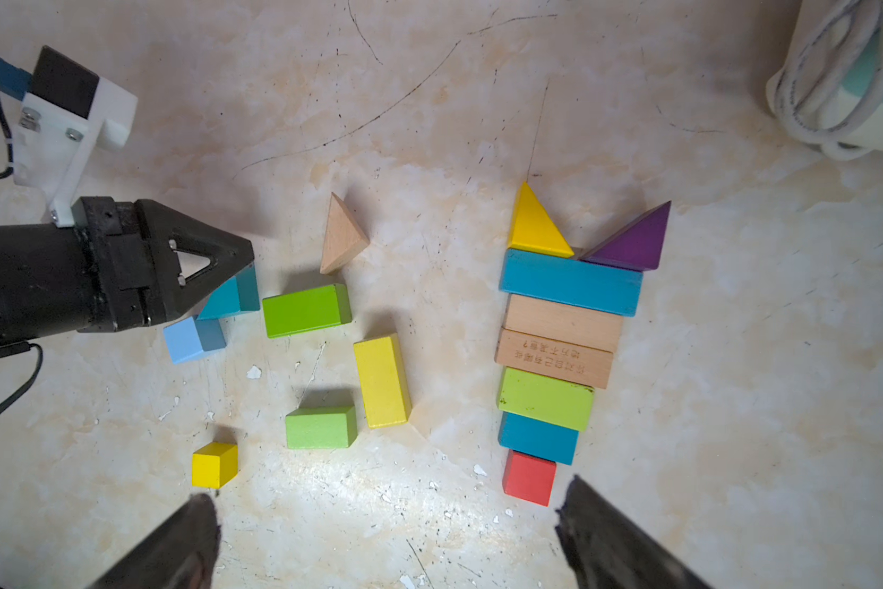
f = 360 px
How long is a straight line from the fingertips to the green bar at [544, 397] in centimeters? Round it. Tell me briefly. Answer: Estimated at 19 centimeters.
what's the in-plane offset to the purple wedge at [634, 242] from the tool tip's line
Use centimeters. Round it. Reply in plain English. Answer: 16 centimeters right and 2 centimeters up in the gripper's own frame.
For alignment with the tan wedge at [342, 235], what lateral step should the arm take in centimeters? Round it. Tell me briefly. Answer: Around 4 centimeters left.
What advance is still needed to bring the fingertips level with the yellow cube at [215, 463] in centimeters? Round it. Tell me briefly. Answer: Approximately 14 centimeters.
How far do I need to slide sideways to line up with the red cube at [531, 476] in centimeters? Round it. Tell me briefly. Answer: Estimate: 10 centimeters right.
How far is the light blue cube at [191, 338] beyond where the jaws currently end, along the gripper axis in centimeters? Round it. Tell me briefly. Answer: 18 centimeters in the pointing direction.
How much lateral travel brings the tool tip in line with the long blue bar at [571, 282] in centimeters? Round it. Tell me briefly. Answer: Roughly 12 centimeters right for the long blue bar at [571, 282].
side-to-side offset of the yellow wedge at [536, 227] from fingertips
Use centimeters. Round it. Tell me briefly. Answer: 10 centimeters right, approximately.
